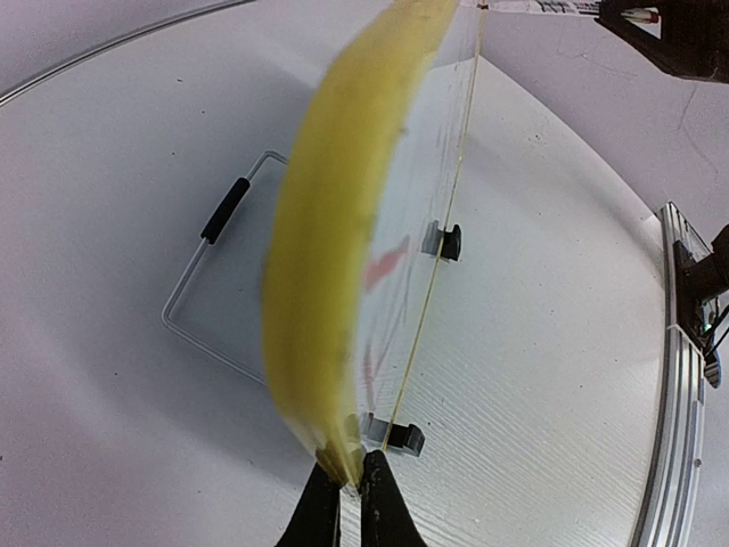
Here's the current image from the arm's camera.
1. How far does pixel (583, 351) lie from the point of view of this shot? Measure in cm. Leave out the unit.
31.7
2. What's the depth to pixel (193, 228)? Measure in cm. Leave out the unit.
24.6
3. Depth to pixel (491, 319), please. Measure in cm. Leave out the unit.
29.5
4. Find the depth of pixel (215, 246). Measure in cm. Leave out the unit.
24.6
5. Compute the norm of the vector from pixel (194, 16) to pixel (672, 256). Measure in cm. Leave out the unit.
77.3
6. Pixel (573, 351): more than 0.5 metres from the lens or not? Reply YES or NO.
NO.
